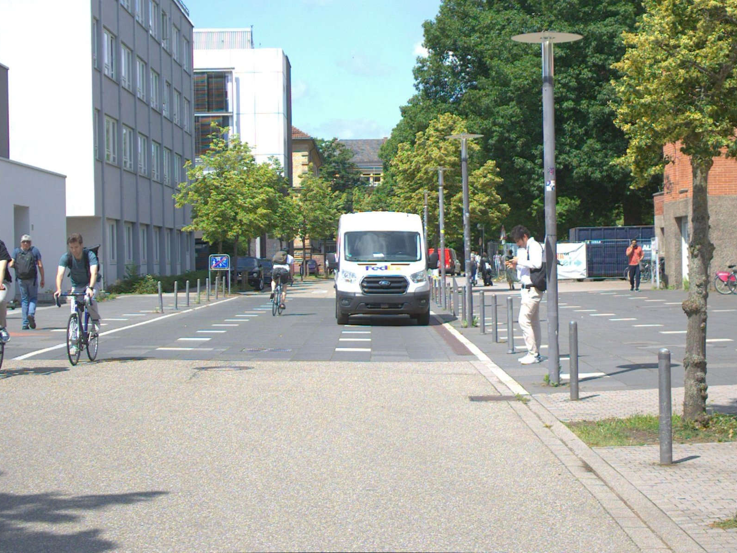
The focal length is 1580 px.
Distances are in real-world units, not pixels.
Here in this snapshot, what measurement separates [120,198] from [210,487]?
55215mm

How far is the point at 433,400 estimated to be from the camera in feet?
52.1

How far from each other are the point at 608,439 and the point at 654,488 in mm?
2709

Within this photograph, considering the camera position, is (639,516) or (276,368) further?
(276,368)

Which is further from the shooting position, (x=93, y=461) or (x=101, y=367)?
(x=101, y=367)

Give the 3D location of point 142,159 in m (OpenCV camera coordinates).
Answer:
(-10.26, -5.27, 71.38)

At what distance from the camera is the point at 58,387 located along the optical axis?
1697 cm

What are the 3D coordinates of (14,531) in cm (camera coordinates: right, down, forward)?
(-188, 135, 838)

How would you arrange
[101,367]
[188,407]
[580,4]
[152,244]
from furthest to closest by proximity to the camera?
[580,4] > [152,244] > [101,367] > [188,407]

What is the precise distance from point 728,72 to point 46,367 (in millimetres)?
10195

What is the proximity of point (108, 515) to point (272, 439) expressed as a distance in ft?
12.3

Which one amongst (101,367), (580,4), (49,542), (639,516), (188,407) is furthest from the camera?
(580,4)

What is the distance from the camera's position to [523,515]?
9.11m

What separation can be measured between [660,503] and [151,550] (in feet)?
10.4

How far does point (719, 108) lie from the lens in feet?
40.3

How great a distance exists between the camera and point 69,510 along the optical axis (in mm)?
9154

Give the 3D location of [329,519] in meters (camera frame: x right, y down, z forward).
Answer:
(-0.22, 1.35, 8.82)

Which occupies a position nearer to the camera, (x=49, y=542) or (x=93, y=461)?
(x=49, y=542)

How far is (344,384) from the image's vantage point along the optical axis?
17.6 meters

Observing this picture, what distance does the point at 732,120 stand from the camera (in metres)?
12.8

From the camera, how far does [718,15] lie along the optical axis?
12352 millimetres

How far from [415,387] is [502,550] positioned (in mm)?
9378

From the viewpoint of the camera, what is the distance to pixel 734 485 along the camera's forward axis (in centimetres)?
988
